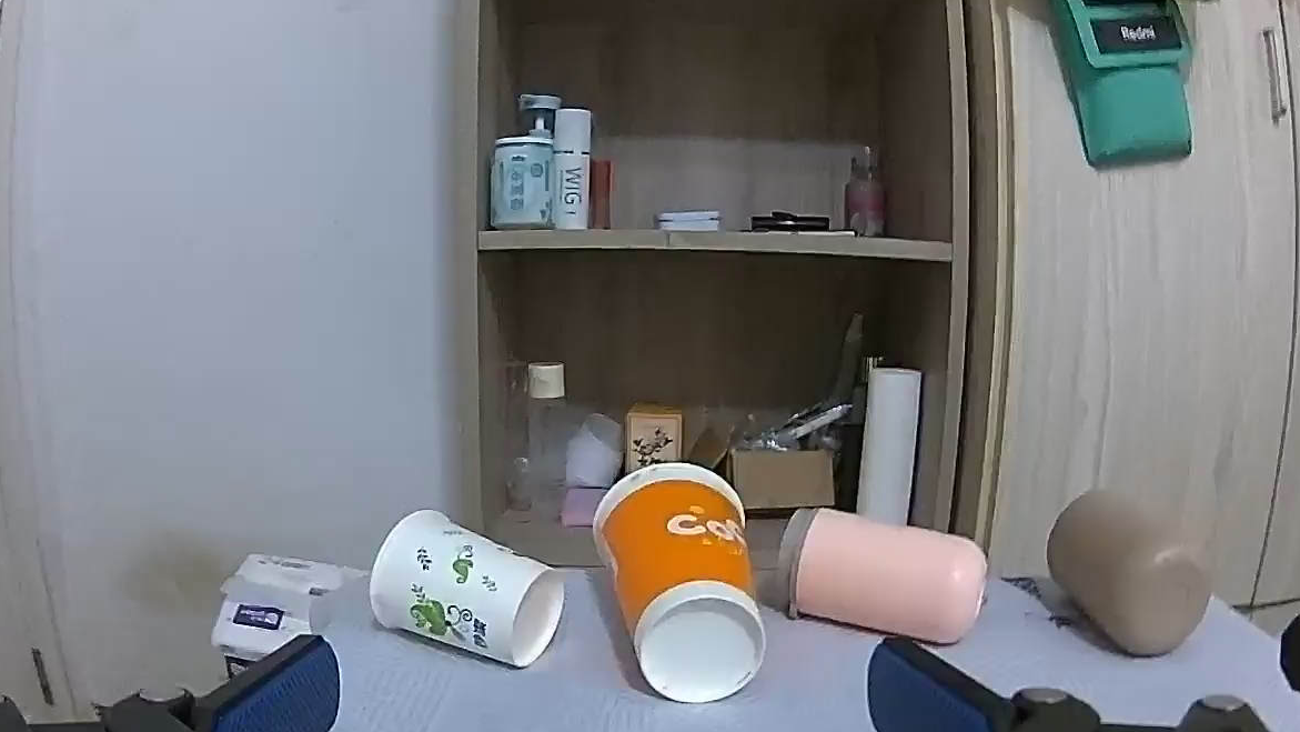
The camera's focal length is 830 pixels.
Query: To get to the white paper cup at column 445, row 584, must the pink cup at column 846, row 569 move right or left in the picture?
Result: left
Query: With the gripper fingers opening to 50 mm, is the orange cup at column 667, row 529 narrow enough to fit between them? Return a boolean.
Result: false
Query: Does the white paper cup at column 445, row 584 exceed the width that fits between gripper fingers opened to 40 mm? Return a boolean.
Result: true
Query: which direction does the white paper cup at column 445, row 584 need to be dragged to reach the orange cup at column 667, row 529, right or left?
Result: right
